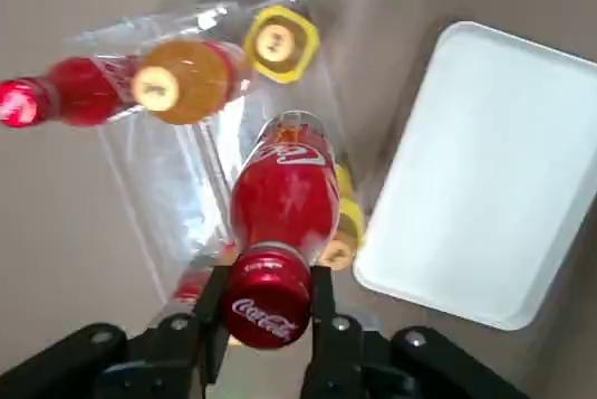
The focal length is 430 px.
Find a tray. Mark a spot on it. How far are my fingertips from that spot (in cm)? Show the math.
Where the fingertips would meet: at (273, 288), depth ~ 15.6 cm
Tray: at (516, 127), depth ~ 55.9 cm
Forward = object depth - fingertip depth = 55.9 - 15.6 = 40.3 cm
Right of the fingertips ~ 29.3 cm
Down from the fingertips ~ -7.7 cm
Distance = sqrt(forward**2 + right**2 + down**2) = sqrt(40.3**2 + 29.3**2 + (-7.7)**2) = 50.4 cm
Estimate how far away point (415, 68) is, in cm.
55.2
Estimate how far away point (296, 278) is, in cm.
13.1
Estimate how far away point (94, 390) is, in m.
0.097
